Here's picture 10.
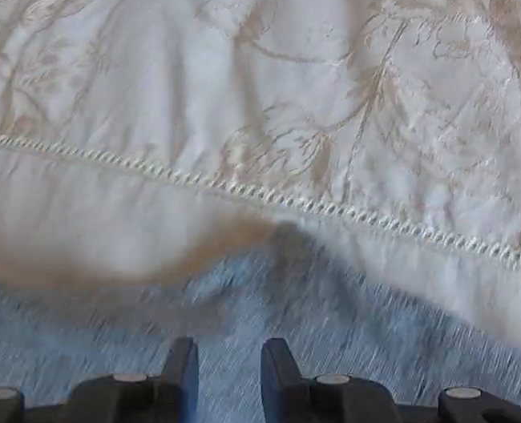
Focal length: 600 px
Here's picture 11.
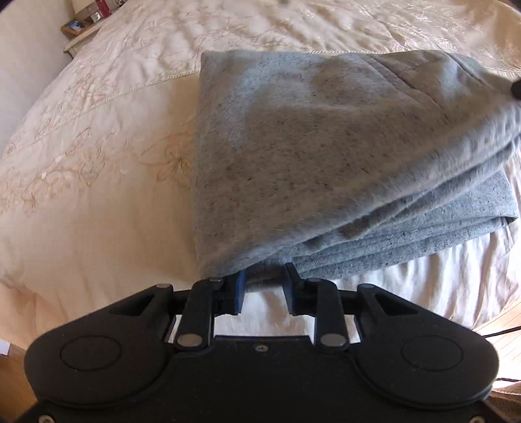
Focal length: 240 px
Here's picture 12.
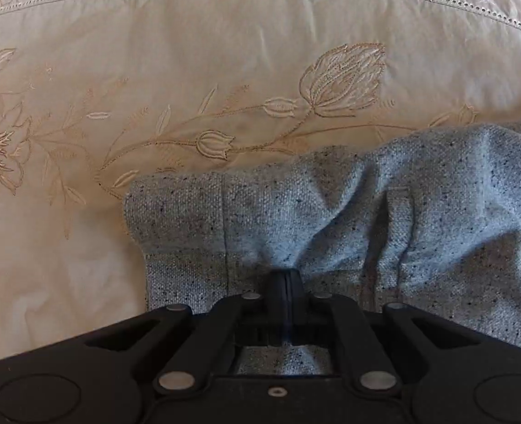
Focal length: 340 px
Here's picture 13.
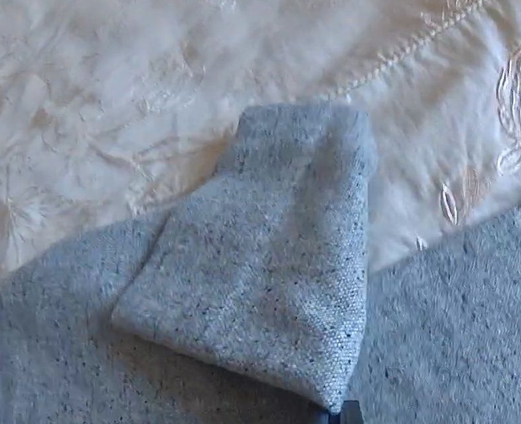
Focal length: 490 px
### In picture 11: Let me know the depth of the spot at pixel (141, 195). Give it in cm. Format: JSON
{"answer_cm": 21.3}

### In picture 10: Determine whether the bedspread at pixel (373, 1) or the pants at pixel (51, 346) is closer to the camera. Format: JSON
{"answer": "pants"}

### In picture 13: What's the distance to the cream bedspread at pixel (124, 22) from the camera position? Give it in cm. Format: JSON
{"answer_cm": 36.1}

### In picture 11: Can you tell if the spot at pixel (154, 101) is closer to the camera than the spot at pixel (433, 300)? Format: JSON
{"answer": false}

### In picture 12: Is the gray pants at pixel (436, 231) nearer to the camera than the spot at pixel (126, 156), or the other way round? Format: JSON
{"answer": "gray pants at pixel (436, 231)"}

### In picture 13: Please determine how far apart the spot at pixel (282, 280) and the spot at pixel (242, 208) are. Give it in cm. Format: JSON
{"answer_cm": 4.1}

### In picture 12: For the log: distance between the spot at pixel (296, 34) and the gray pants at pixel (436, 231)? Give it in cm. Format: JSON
{"answer_cm": 13.1}

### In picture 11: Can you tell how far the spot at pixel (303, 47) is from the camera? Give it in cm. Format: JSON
{"answer_cm": 29.2}

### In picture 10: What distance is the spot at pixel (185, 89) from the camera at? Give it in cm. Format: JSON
{"answer_cm": 25.1}

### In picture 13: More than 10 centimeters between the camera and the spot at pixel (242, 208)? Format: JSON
{"answer": true}

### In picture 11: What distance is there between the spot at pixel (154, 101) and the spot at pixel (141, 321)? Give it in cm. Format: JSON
{"answer_cm": 30.9}

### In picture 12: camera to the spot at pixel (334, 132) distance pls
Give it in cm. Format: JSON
{"answer_cm": 16.7}

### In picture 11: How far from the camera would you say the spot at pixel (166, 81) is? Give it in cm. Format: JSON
{"answer_cm": 29.8}

